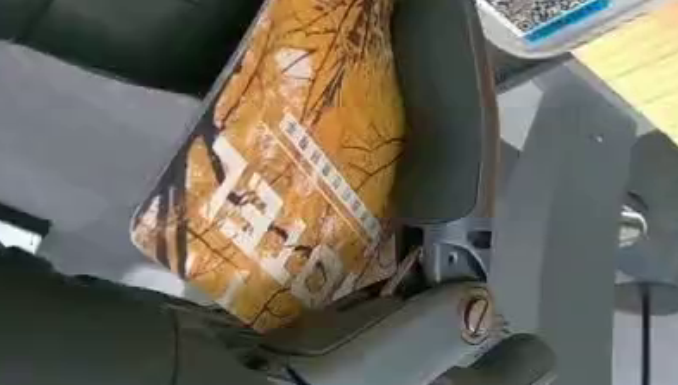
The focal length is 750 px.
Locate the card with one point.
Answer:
[304, 118]

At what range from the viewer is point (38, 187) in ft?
7.853

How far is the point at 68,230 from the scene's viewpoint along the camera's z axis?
265.6 cm

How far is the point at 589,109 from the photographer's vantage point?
4.564 ft

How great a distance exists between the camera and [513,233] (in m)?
1.318

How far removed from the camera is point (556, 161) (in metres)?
1.322

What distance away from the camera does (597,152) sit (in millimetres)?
1359

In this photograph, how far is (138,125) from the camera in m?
1.912

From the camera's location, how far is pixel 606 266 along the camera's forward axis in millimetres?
1303

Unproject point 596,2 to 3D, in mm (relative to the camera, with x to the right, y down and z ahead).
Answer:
(52, -39, 146)
